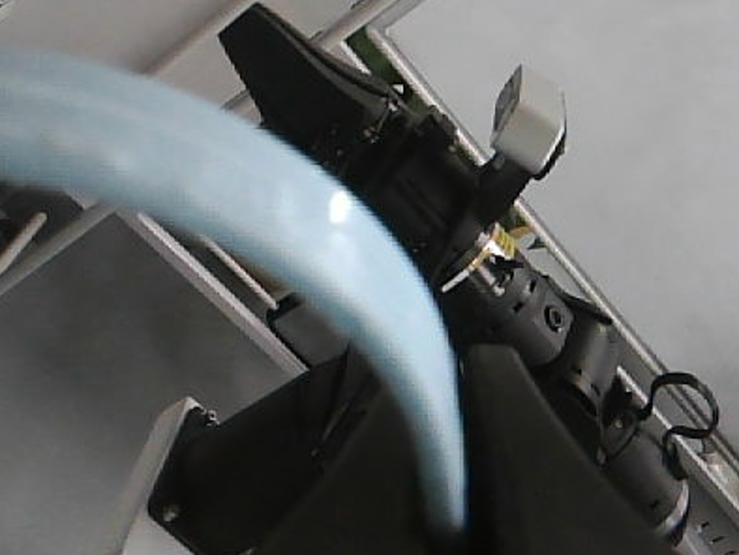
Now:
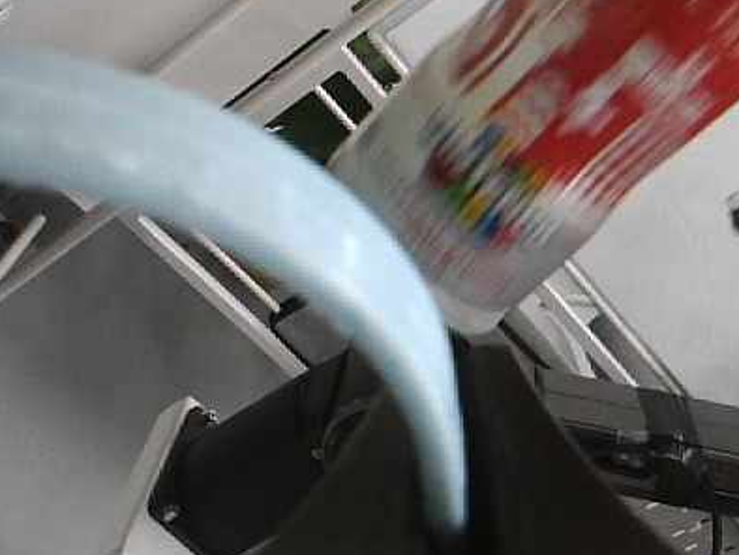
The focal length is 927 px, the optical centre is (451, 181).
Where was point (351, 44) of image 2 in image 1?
[350, 39]
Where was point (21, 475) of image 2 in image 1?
[18, 473]
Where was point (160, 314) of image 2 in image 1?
[160, 314]
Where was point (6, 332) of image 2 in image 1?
[5, 330]
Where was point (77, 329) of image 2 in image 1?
[77, 328]
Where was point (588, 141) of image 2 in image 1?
moved
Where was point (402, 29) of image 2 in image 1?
[401, 24]
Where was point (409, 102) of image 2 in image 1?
moved
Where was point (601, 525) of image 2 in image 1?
on the gripper
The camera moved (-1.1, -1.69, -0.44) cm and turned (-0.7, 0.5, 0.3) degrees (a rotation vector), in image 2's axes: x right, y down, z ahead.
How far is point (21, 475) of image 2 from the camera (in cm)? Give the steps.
Same point in image 1: (18, 473)
Lens distortion: small
Corrected for the turn = (18, 473) rotated by (0.7, -0.5, -0.3) degrees = (11, 464)
Disparity in y = 464 - 475 = -11 px
Pixels from centre = 464 - 181 = 283 px
Depth = (focal length * move down - pixels from centre * move ahead) / disparity = (927 * (-1.69) - 283 * (-0.44)) / (-11) = (-1566.63 - (-124.52)) / (-11) = -1442.11 / (-11) = 131.1 cm
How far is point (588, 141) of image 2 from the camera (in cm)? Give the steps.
Same point in image 1: it moved, so can't triangulate
Estimated depth ≈ 18.9 cm
